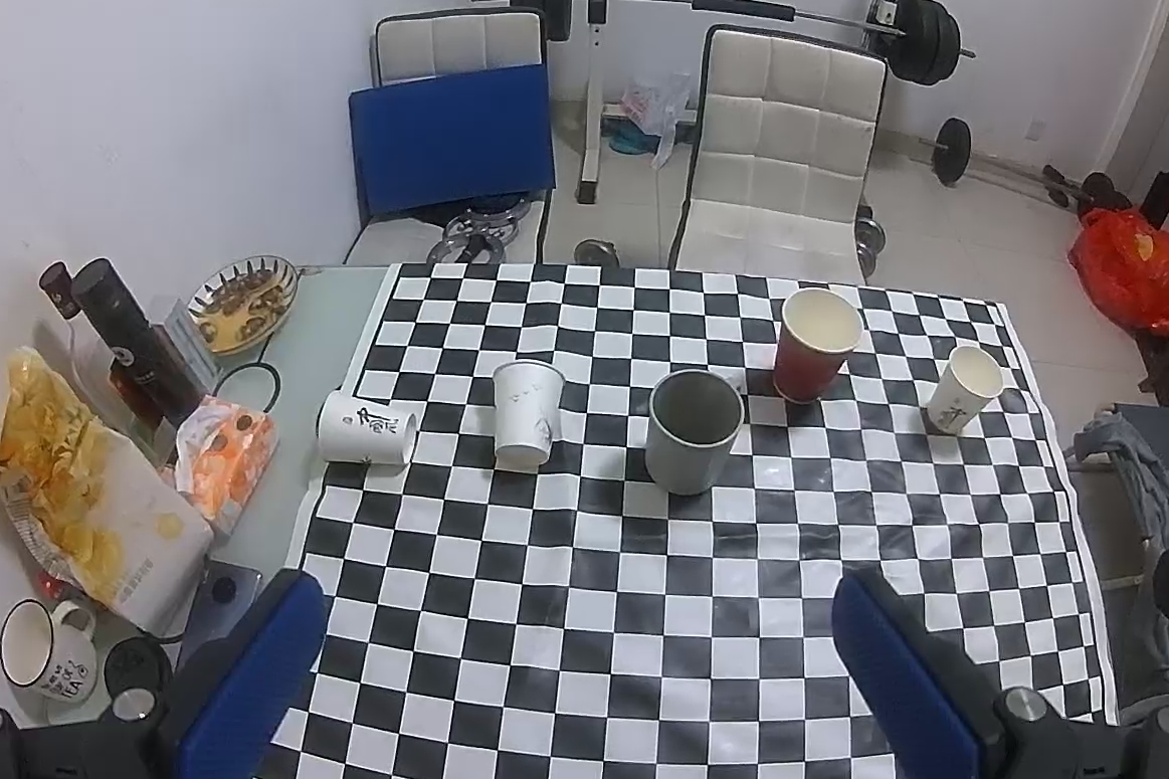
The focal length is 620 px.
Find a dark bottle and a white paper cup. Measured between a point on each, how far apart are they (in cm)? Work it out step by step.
Dark bottle: pixel (135, 340), depth ≈ 50.9 cm
White paper cup: pixel (524, 412), depth ≈ 60.6 cm
Difference across the image ≈ 40.5 cm
Depth difference = 60.6 - 50.9 = 9.7 cm
Total distance = √(difference across the image² + depth difference²) = √(40.5² + 9.7²) = 41.6 cm
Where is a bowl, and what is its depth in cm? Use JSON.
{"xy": [245, 317], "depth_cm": 75.1}
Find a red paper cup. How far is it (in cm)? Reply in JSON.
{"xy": [815, 347], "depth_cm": 58.8}
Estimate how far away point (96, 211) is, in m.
0.532
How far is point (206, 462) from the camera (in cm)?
56.3
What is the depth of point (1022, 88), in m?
2.036
